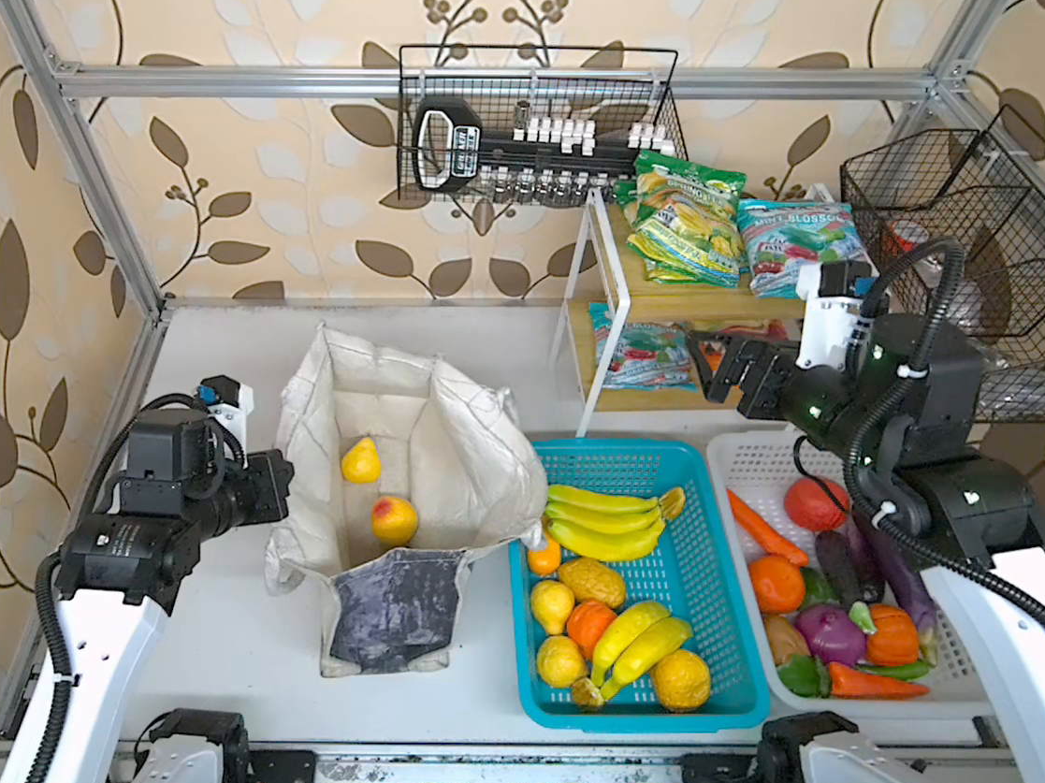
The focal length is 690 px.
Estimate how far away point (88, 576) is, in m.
0.49
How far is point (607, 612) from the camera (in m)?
0.82
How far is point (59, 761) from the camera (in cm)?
41.5
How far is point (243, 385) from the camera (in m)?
0.69
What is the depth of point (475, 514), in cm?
89.0
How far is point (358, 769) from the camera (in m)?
0.77
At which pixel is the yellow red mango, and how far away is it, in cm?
(395, 520), 90.6 cm
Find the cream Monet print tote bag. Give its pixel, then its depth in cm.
(465, 453), 84.7 cm
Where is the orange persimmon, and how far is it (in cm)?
(588, 621), 81.4 cm
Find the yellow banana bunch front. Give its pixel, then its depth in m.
(638, 638), 0.786 m
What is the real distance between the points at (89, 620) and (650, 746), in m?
0.63
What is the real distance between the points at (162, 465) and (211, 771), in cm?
30.4
